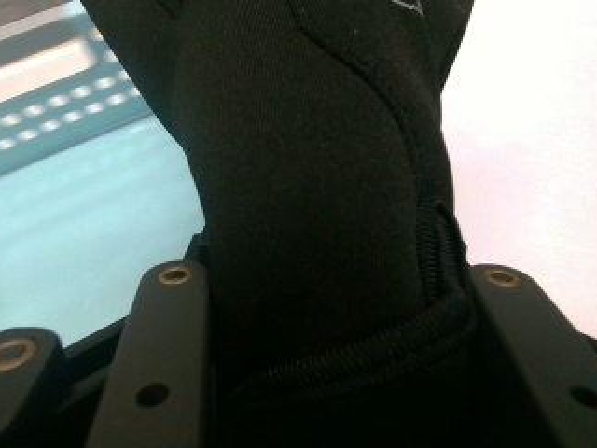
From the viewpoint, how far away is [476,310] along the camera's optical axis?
7.4cm

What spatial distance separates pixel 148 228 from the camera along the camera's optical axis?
0.248m

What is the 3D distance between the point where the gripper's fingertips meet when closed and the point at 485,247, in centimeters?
16.8

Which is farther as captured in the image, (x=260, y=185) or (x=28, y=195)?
(x=28, y=195)

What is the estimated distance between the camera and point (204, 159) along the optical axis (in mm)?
74

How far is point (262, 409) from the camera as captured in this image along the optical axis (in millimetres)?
67

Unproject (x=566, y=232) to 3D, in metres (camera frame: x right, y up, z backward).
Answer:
(0.161, -0.005, -0.246)

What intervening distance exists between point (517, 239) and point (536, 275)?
0.023 metres

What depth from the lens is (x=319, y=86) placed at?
0.231 ft

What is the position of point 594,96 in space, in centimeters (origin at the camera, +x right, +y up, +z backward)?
(20.0, 8.7, -27.7)

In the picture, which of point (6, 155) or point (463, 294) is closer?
point (463, 294)

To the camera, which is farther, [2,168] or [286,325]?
[2,168]

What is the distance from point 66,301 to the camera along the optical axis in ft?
0.773

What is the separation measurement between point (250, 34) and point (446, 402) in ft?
0.237

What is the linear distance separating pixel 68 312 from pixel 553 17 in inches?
15.25

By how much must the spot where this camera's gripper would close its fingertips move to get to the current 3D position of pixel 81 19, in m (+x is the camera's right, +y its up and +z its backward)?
(-0.120, 0.108, -0.095)

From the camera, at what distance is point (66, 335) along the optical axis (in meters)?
0.229

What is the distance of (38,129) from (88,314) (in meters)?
0.121

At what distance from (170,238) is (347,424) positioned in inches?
7.91

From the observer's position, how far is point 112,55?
231 mm

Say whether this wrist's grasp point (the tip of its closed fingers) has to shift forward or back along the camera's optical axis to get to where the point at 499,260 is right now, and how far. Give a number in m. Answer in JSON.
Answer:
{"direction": "forward", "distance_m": 0.129}

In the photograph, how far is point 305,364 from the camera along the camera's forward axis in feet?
0.222

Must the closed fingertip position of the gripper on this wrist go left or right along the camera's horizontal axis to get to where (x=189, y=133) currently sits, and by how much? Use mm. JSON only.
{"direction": "left", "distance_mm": 28}

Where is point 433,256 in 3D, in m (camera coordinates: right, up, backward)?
(0.025, -0.006, -0.074)

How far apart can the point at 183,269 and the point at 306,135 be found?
0.037m
